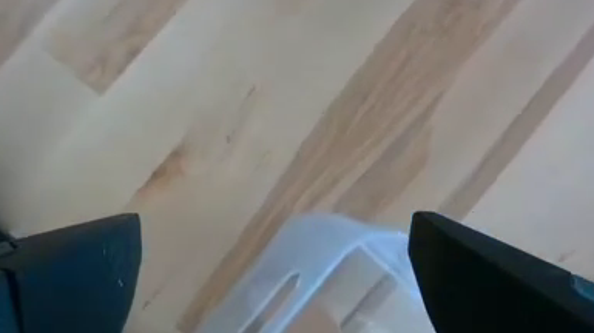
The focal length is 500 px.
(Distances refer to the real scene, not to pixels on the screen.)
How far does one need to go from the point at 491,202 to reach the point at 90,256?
27.1 centimetres

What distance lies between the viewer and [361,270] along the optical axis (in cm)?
28.8

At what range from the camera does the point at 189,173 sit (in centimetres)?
25.2

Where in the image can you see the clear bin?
(351,329)

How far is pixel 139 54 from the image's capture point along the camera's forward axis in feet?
0.775

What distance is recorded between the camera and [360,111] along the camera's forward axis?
0.275 metres

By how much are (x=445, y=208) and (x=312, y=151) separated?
0.285ft

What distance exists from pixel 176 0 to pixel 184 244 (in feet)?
0.406

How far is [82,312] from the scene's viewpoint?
74mm

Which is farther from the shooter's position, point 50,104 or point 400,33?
point 400,33

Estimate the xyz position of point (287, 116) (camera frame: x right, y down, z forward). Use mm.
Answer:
(-6, -26, 263)

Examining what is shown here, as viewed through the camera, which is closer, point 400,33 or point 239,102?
point 239,102

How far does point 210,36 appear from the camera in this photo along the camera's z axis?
246 millimetres

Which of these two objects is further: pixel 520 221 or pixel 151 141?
pixel 520 221

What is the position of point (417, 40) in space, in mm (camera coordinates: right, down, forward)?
(64, -68, 279)

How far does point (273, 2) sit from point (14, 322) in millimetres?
222

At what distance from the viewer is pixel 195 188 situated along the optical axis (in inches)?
10.00

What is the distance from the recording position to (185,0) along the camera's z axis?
0.239 meters
